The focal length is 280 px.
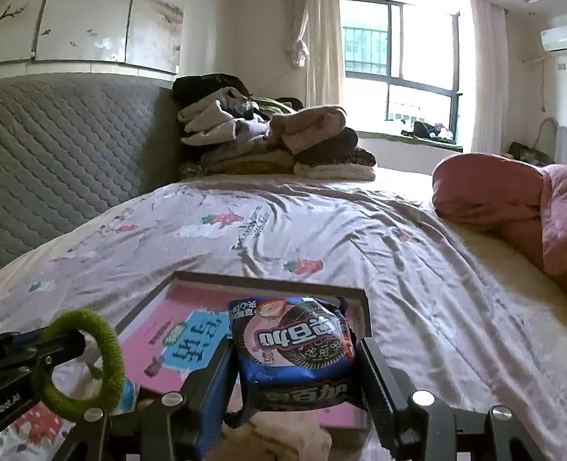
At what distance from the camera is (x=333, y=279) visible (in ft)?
1.49

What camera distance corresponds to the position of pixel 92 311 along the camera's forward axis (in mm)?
354

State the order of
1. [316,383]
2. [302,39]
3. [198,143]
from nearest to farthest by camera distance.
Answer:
[316,383]
[198,143]
[302,39]

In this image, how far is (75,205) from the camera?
75.9 cm

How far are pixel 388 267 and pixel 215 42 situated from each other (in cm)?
263.4

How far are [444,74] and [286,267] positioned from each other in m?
3.65

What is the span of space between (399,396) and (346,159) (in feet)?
4.20

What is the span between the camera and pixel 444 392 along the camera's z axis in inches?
8.59

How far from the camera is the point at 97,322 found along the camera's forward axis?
14.4 centimetres

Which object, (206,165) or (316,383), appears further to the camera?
(206,165)

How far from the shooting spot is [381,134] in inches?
103.84

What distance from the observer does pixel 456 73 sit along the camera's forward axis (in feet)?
8.72

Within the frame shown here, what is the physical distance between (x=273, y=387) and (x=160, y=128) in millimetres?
1433

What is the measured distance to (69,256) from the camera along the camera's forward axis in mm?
512

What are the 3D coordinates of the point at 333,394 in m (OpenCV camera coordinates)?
(0.018, 0.061, 0.090)

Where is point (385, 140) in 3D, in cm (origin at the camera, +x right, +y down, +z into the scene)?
(101.9, -95.3, 263.7)

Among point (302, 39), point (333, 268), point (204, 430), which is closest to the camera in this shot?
point (204, 430)

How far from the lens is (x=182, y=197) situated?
90.6 centimetres

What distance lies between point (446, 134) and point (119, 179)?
10.388ft

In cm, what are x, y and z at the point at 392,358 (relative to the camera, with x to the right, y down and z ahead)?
(12.7, 14.5, 28.1)

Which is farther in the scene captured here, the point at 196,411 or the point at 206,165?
the point at 206,165

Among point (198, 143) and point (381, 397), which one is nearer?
point (381, 397)

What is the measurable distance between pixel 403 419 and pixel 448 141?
324.4 centimetres
